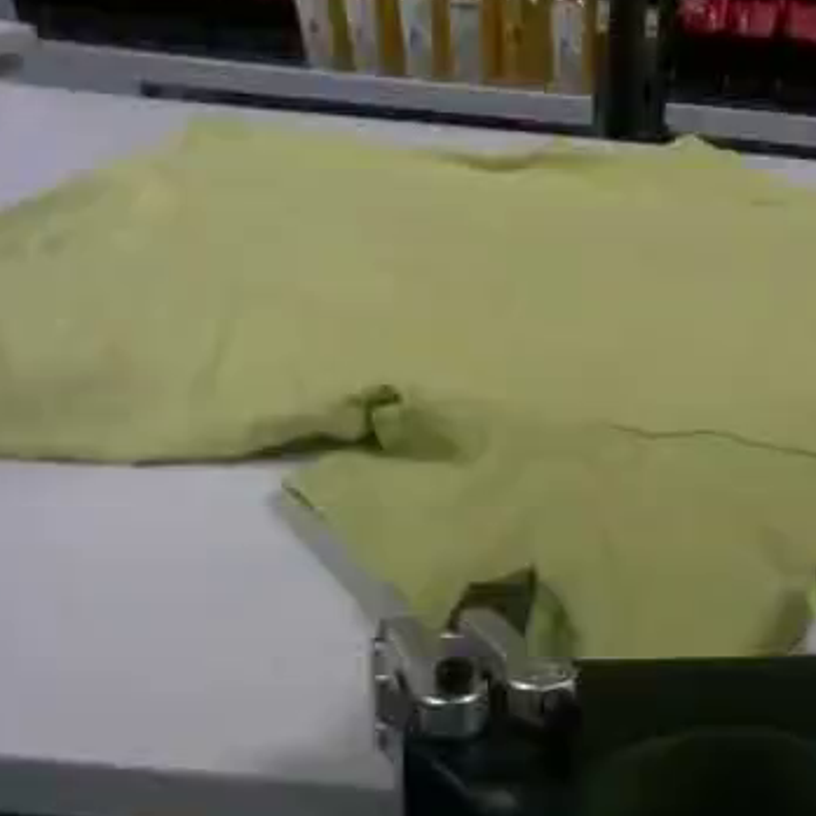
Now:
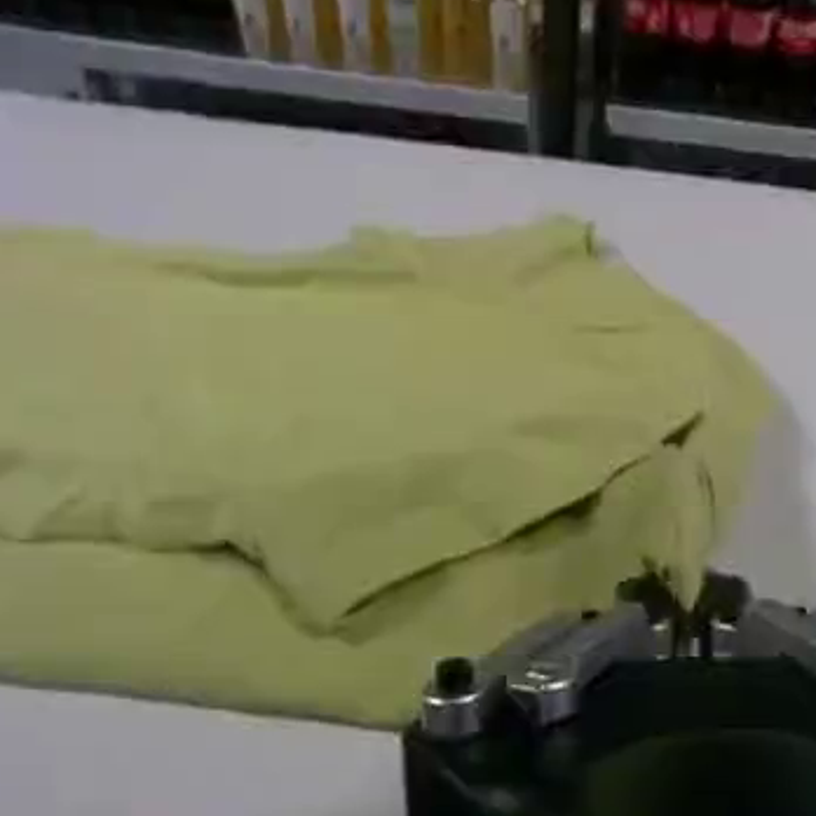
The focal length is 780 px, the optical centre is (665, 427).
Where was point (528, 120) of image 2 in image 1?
[591, 120]
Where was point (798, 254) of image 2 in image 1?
out of view
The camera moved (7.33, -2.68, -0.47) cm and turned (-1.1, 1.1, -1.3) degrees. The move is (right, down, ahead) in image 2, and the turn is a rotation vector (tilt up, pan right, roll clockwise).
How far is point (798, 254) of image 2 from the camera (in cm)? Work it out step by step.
Same point in image 1: out of view, so can't triangulate
Depth ≈ 55.7 cm
